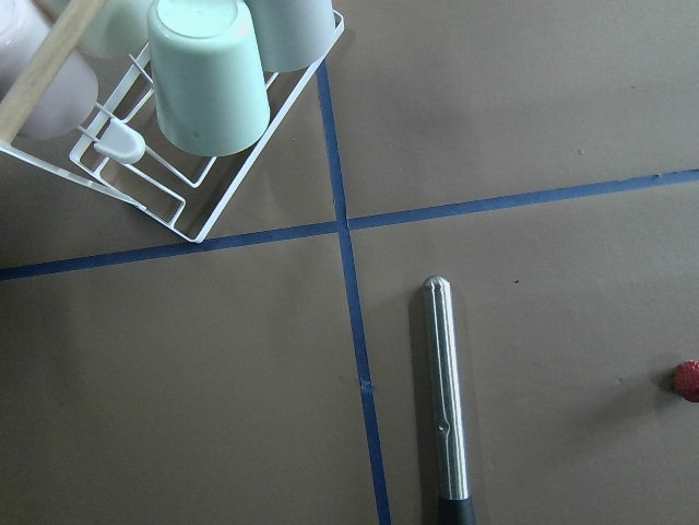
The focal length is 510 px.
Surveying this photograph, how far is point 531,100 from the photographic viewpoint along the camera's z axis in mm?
426

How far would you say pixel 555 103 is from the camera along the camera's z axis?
1.396 ft

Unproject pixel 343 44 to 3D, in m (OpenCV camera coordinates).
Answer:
(-0.006, -0.188, 0.432)

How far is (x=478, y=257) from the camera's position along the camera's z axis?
16.54 inches

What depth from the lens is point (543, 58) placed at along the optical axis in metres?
0.428

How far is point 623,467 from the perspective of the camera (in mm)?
408

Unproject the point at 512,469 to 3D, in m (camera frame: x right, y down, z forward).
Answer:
(0.131, 0.165, 0.410)

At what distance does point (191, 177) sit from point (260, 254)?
0.284ft

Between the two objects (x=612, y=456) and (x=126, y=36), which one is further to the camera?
(x=612, y=456)

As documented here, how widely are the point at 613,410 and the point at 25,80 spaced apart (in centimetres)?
45.9

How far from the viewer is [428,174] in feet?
1.394

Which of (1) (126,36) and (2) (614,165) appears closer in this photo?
(1) (126,36)

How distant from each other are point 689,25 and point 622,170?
13.8cm

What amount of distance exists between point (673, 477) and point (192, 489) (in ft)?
1.277

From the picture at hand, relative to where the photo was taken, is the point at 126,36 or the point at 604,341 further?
the point at 604,341

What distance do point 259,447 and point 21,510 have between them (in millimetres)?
204

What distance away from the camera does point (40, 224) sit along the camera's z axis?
0.429m

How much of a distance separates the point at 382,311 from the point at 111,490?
0.875 feet

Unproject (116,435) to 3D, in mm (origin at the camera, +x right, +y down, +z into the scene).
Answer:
(-193, 140, 418)

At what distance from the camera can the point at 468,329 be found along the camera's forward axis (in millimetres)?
417

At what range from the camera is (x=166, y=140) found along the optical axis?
427mm
